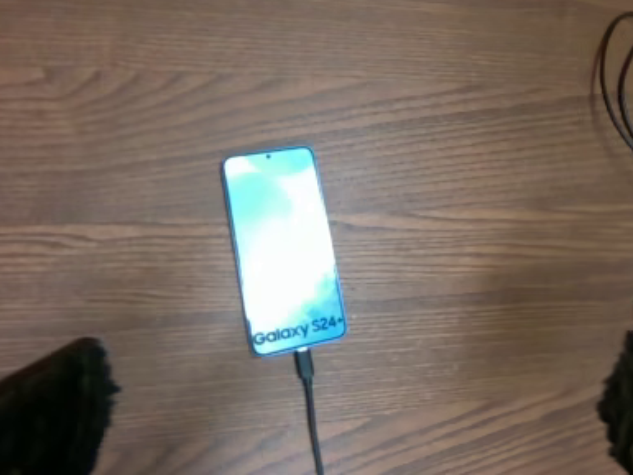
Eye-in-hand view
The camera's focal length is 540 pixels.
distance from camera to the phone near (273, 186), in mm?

Looks like 430 millimeters.

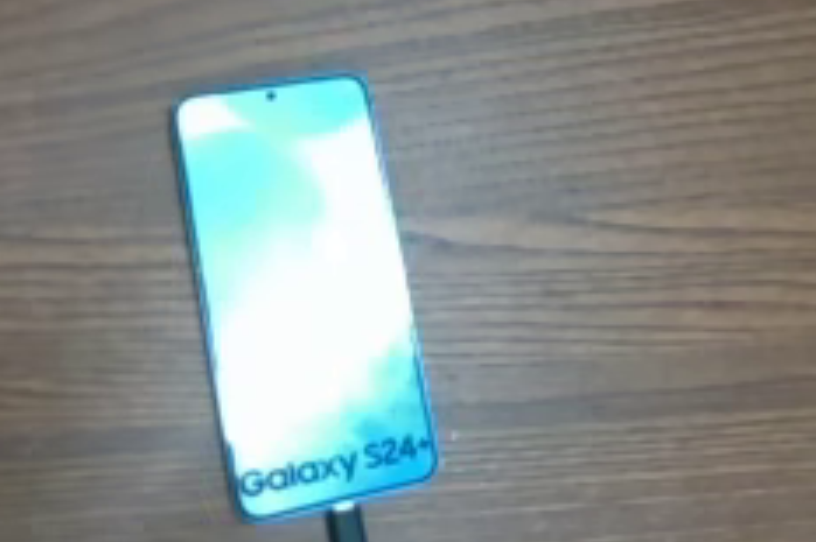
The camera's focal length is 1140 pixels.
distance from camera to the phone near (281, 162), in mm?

Looks like 430 millimeters.

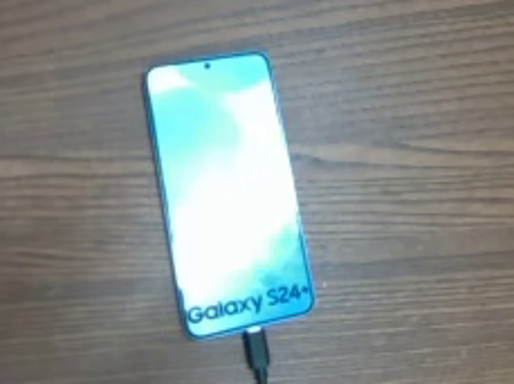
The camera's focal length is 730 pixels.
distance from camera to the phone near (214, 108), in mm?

Looks like 429 millimeters.

